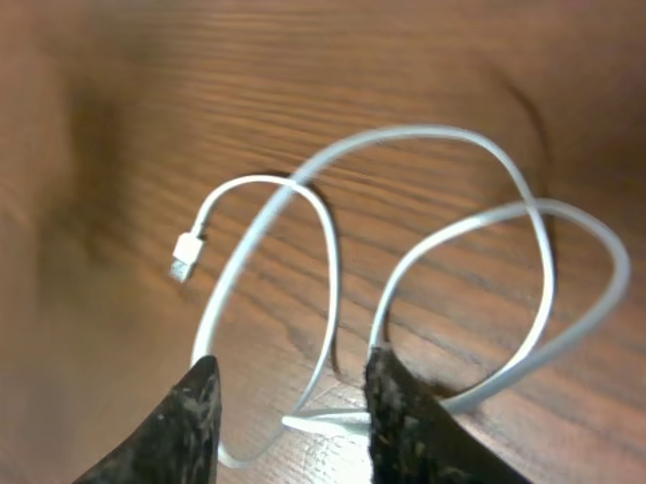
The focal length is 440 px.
[request] Which of these two is further from the camera: the spot at <368, 65>, the spot at <59, 346>?
[reply] The spot at <59, 346>.
[request] Which of these two is further from the camera: the spot at <39, 323>, the spot at <260, 342>?
[reply] The spot at <39, 323>.
[request] Which of these two is further from the camera: the spot at <201, 409>, the spot at <229, 198>?
[reply] The spot at <229, 198>.
[request] What's the distance to the spot at <292, 460> from the camera position? A rough figure will do.
[reply] Roughly 21 centimeters.
[request] how far is it the spot at <260, 342> to the spot at <201, 409>
A rough figure will do.
[reply] Roughly 16 centimeters.
[request] Using depth, how far is the spot at <39, 323> from the spot at <368, 65>? A rough figure will do.
[reply] Roughly 30 centimeters.
